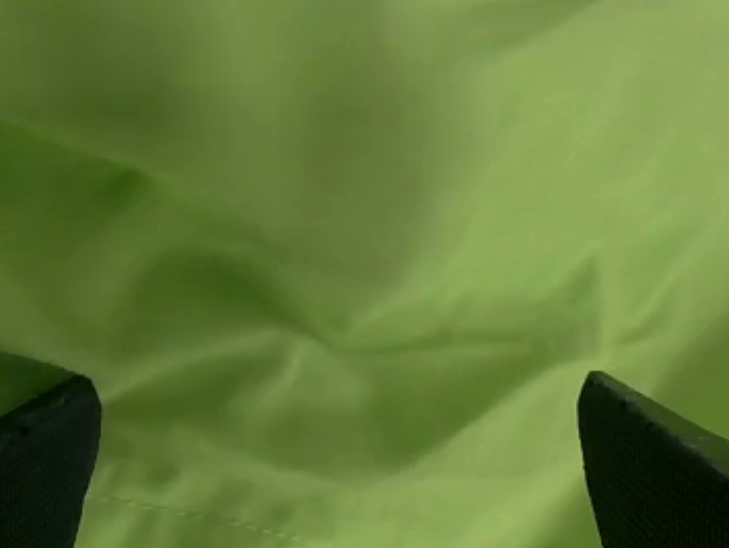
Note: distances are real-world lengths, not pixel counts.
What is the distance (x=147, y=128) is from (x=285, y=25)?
0.093 feet

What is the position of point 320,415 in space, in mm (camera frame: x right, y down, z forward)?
(-9, 28, 156)

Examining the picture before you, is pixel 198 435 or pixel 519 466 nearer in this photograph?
pixel 198 435

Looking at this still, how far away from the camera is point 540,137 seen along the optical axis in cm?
17.0

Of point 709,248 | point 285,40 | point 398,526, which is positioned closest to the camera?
point 285,40

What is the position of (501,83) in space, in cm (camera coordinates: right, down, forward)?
(2.7, -3.8, 15.8)

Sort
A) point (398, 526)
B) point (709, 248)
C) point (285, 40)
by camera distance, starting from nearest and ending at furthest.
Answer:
point (285, 40), point (398, 526), point (709, 248)

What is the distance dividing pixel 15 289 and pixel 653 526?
102 millimetres

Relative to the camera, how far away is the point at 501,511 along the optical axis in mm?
190

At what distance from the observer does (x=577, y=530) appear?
0.690 feet

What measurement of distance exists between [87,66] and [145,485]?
0.238 feet

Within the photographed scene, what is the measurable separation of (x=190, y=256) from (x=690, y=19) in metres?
0.132

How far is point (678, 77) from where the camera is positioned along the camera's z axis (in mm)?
192

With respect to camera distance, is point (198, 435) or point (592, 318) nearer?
point (198, 435)

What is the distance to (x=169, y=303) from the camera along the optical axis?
0.137m

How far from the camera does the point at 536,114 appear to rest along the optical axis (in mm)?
166

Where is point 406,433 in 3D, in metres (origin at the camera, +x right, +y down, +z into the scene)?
(0.009, 0.035, 0.170)

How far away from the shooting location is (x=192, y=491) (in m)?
0.144

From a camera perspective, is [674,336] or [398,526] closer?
[398,526]

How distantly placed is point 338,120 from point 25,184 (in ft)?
0.174

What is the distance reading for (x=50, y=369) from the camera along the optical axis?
0.128 metres

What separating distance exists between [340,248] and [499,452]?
0.228ft

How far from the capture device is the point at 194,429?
142 mm
